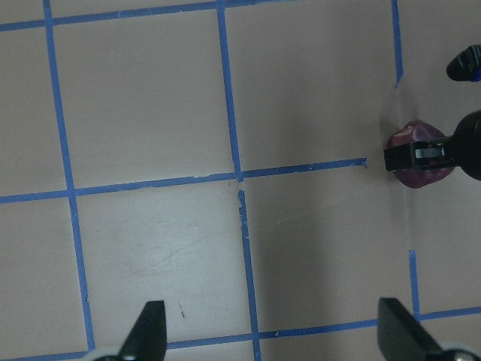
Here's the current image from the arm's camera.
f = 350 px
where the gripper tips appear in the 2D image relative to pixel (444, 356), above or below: Above.
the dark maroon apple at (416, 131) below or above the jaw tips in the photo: Above.
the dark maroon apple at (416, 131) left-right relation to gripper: Right.
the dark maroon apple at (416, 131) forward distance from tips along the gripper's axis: 11.9 in.
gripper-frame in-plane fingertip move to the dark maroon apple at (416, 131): 8.2 in to the right and 3.5 in up.
